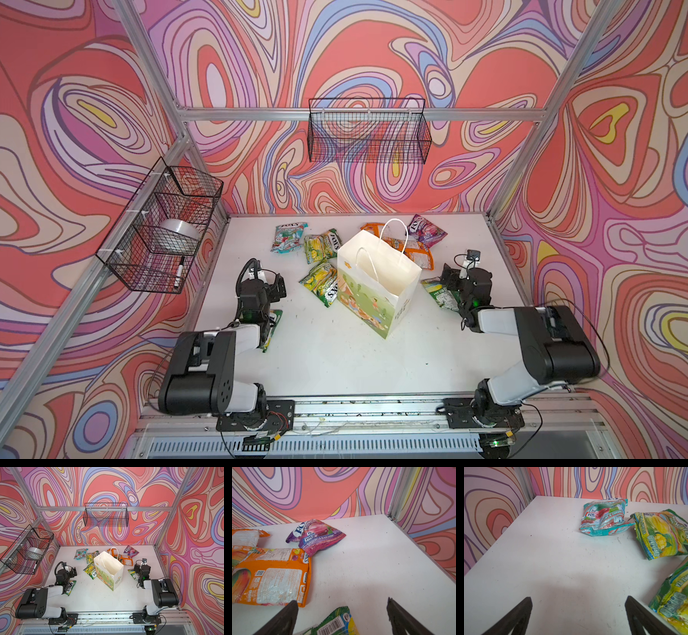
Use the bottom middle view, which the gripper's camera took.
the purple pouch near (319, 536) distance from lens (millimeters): 236
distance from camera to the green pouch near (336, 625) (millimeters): 132
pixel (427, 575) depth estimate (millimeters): 208
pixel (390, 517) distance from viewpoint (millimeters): 439
